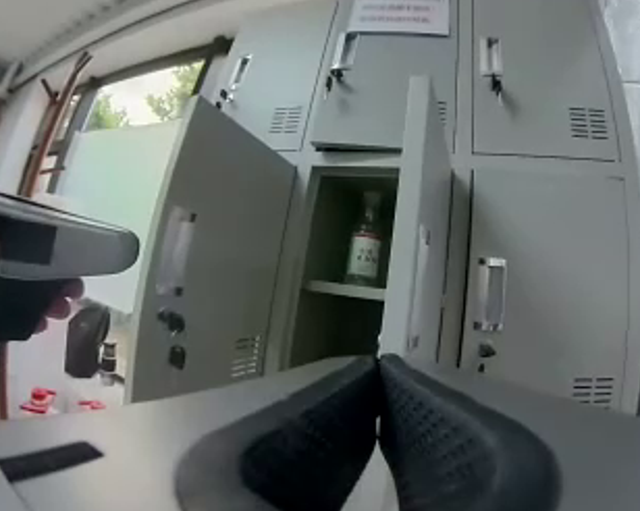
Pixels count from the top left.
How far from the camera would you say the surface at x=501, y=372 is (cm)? 40.7cm
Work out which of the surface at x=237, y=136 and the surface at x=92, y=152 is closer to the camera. the surface at x=237, y=136
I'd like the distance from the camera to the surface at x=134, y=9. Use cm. 176.9cm
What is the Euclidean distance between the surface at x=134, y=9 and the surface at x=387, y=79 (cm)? 242.3cm
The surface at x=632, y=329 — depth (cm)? 33.5cm
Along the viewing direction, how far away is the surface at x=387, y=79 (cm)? 53.0cm
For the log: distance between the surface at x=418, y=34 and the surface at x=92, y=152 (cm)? 289.9cm
